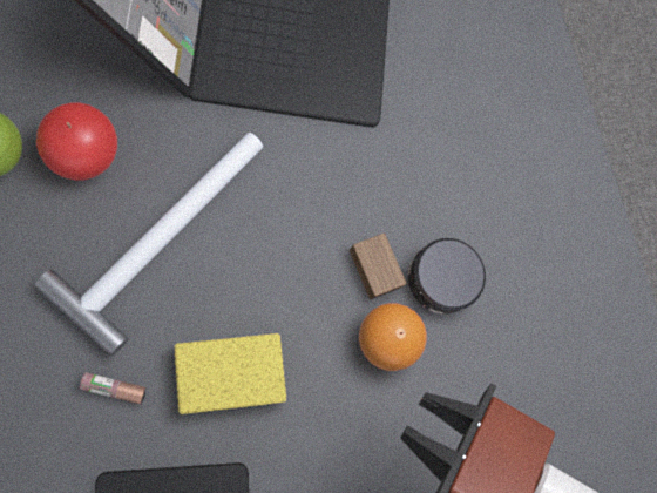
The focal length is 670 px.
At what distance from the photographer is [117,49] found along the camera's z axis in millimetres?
797

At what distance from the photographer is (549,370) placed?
0.789 meters

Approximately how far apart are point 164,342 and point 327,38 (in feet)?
1.375

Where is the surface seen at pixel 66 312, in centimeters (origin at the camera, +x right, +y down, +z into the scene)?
(-27.6, 7.0, 69.7)

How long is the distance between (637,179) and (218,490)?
5.090ft

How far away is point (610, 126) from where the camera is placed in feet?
6.092

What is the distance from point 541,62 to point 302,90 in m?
0.328

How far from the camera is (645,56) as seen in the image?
6.332ft

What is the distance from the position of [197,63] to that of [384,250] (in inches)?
12.40

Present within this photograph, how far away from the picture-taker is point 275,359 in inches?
27.93

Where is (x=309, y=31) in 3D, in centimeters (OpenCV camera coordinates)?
(-2.4, -26.7, 82.9)

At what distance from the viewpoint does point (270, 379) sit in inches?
27.71

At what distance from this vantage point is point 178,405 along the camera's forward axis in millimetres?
684

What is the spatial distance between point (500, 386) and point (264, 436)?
27.8 centimetres

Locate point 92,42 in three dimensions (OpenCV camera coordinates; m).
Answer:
(-0.283, -0.243, 0.794)

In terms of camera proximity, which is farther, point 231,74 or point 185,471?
point 231,74

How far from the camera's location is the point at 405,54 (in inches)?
33.78

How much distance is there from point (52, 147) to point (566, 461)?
664 millimetres

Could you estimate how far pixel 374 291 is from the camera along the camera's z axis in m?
0.749
